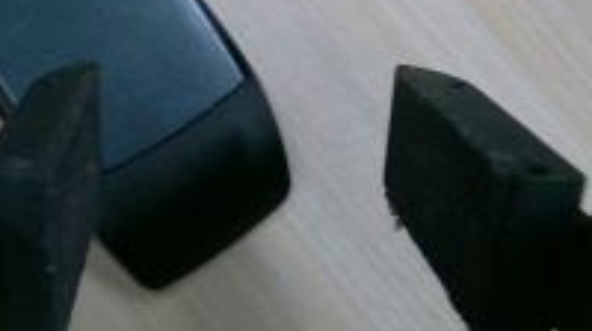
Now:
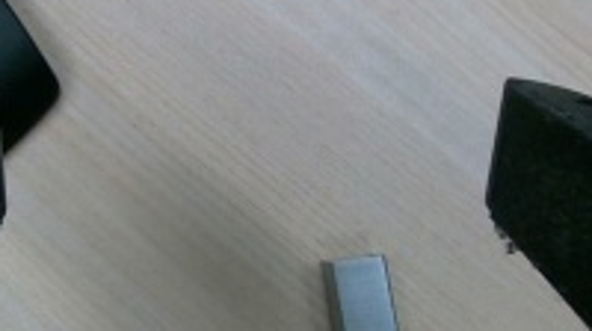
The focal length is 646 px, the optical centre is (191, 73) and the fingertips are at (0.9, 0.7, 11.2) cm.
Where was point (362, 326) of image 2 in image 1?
out of view
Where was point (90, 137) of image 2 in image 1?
[310, 251]
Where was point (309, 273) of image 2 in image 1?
out of view
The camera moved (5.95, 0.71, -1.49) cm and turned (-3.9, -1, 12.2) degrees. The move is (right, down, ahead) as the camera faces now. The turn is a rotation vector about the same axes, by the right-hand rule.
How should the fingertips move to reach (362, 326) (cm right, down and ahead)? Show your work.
Match in image 1: out of view, so can't triangulate
Depth by eye ~ 14.0 cm
Right of the camera = (x - centre x) * depth / focal length = (362 - 191) * 14.0 / 646 = 3.7 cm
Down from the camera = (y - centre y) * depth / focal length = (326 - 73) * 14.0 / 646 = 5.5 cm
Offset = (right, down, depth) - fingertips = (3.7, 5.5, 14.0) - (0.9, 0.7, 11.2) = (2.8, 4.8, 2.8) cm
If I closed now, would that point be between the fingertips? no
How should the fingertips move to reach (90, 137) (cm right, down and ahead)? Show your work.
Match in image 1: (310, 251)
Lens distortion: small
With the camera's turn undone = (310, 251) rotated by (3.9, 1, -12.2) degrees = (350, 176)
Shift in x = 350 - 90 = 260 px
Pixels from centre = 350 - 191 = 159 px
Depth = (focal length * move right - pixels from centre * move ahead) / shift = (646 * 5.95 - 159 * (-1.49)) / 260 = (3843.7 - (-236.91)) / 260 = 4080.61 / 260 = 15.7 cm
Right of the camera = (x - centre x) * depth / focal length = (90 - 191) * 15.7 / 646 = -2.5 cm
Down from the camera = (y - centre y) * depth / focal length = (137 - 73) * 15.7 / 646 = 1.6 cm
Offset = (right, down, depth) - fingertips = (-2.5, 1.6, 15.7) - (0.9, 0.7, 11.2) = (-3.4, 0.9, 4.5) cm
If I closed now, would that point be between the fingertips? no
